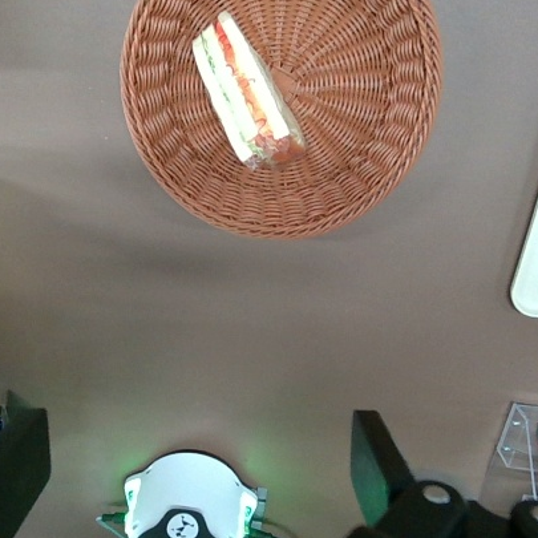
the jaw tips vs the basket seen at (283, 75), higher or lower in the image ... lower
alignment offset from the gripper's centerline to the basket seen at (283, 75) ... 5 cm right, 17 cm up
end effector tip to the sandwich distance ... 33 cm
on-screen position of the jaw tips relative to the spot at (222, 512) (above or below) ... above
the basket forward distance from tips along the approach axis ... 37 cm
